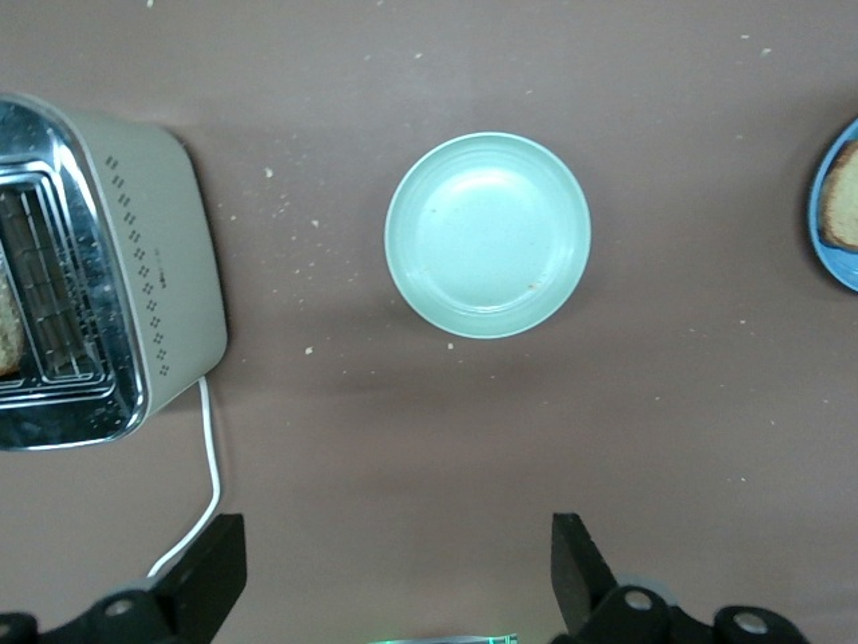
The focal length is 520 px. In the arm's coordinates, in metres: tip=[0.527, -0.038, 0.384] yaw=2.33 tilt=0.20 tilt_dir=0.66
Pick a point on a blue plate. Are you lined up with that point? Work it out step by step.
Blue plate: at (487, 234)
Going straight down, the gripper lands at: (429, 282)
Error right in the image ≈ 0.058 m
Error up in the image ≈ 0.047 m
Image right, in the arm's axes = (cos(yaw), sin(yaw)) = (cos(2.33), sin(2.33)) = (-0.688, 0.725)
Image up, in the arm's axes = (-sin(yaw), cos(yaw)) = (-0.725, -0.688)
Move = error right · image right + error up · image up = 0.058 · (-0.688, 0.725) + 0.047 · (-0.725, -0.688) = (-0.074, 0.010) m
New position = tip + move = (0.527, -0.038) + (-0.074, 0.010) = (0.453, -0.028) m
Distance to move = √((-0.074)² + 0.010²) = 0.075 m
Lined up (within 0.02 m)? 0.075 ≥ 0.02, so no
